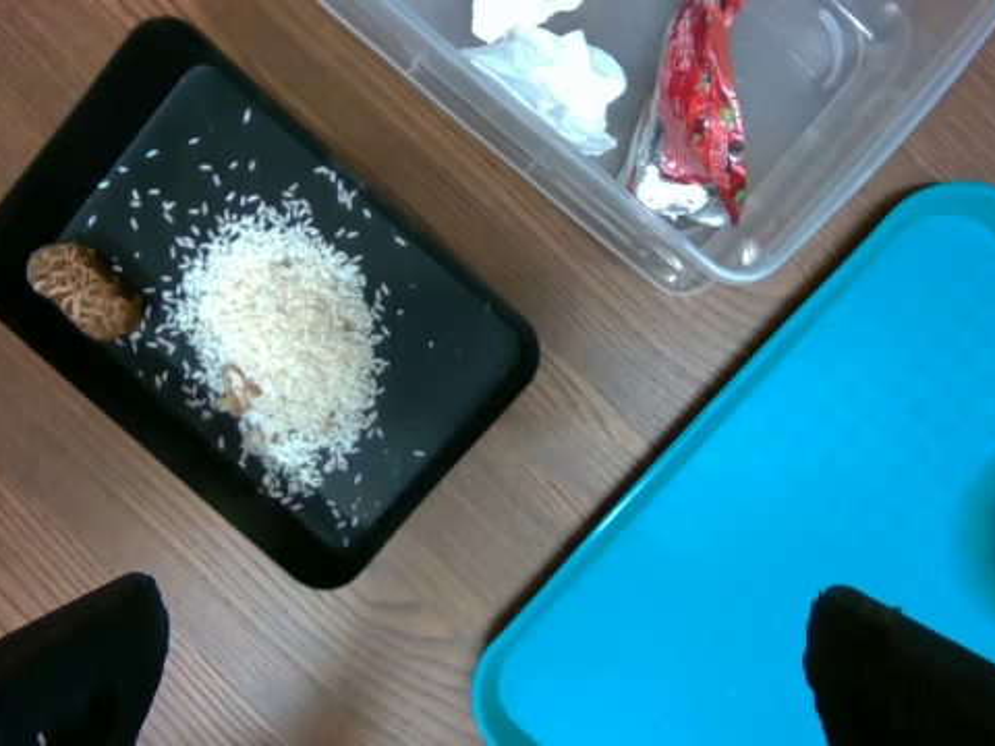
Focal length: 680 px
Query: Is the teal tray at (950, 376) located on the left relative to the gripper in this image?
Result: No
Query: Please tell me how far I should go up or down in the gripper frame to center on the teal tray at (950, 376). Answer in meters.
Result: Move the gripper 0.091 m down.
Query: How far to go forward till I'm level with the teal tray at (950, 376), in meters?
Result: The teal tray at (950, 376) is 0.264 m ahead.
